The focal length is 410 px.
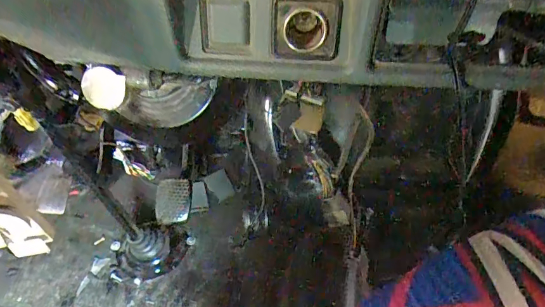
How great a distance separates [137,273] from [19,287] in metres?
0.182

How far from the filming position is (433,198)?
548 mm

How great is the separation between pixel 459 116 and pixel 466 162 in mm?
77

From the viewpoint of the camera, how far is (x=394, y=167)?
0.537 metres

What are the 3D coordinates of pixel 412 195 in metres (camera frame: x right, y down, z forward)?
(0.190, 0.057, 0.550)

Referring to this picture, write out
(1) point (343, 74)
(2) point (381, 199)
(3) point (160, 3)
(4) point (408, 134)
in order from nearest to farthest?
(3) point (160, 3)
(1) point (343, 74)
(4) point (408, 134)
(2) point (381, 199)

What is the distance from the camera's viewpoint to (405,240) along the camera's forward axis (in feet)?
1.830

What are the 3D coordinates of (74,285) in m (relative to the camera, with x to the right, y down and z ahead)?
(-0.314, 0.208, 0.645)

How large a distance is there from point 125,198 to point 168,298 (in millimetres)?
178

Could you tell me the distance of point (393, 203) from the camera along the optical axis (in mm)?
552

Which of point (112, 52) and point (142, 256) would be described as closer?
point (112, 52)

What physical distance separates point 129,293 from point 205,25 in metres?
0.516

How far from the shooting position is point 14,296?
63.1 cm

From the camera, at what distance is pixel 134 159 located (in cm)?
80.7

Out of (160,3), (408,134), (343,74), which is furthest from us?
(408,134)

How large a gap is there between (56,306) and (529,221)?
25.24 inches

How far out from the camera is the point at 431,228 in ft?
1.786

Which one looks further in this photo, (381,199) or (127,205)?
(127,205)

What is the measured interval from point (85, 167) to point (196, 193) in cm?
22.4

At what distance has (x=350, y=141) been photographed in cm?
51.8

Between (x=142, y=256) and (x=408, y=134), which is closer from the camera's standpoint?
(x=408, y=134)

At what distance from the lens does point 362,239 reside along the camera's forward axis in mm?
561

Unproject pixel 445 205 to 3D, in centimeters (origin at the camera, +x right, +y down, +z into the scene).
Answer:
(23.3, 6.9, 54.6)
